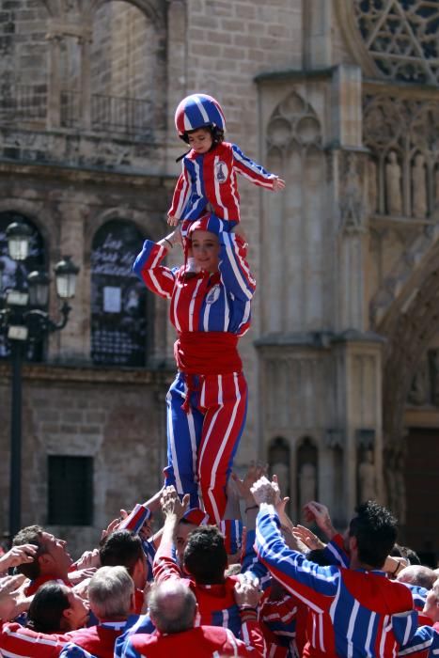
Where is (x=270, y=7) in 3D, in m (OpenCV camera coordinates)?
(0.83, -5.22, 45.72)

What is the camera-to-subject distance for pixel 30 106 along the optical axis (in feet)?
149

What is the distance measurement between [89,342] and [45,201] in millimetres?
2249

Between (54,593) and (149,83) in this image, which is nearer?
(54,593)

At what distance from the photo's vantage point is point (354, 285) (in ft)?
145

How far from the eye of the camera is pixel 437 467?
158 ft

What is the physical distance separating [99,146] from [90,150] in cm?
21

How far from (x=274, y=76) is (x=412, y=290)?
4289 mm

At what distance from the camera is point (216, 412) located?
17.3 m

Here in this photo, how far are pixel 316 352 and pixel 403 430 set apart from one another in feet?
11.5

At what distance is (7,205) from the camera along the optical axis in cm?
4250

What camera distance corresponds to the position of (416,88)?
46.3 meters

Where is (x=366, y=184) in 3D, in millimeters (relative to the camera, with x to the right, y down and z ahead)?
(2352, -2315, 45094)

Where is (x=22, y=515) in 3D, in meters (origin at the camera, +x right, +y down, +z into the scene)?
(-2.88, 2.72, 40.99)

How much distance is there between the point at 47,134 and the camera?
140 feet

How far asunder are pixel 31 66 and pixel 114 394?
20.9 feet

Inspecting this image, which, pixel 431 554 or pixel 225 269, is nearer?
pixel 225 269

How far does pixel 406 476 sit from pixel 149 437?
6357mm

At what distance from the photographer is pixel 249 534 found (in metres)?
14.2

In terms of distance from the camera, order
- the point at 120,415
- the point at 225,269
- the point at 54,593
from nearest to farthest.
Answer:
the point at 54,593
the point at 225,269
the point at 120,415

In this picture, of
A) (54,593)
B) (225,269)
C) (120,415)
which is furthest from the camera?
(120,415)

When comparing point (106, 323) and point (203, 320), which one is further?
point (106, 323)

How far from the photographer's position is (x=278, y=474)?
43532 mm
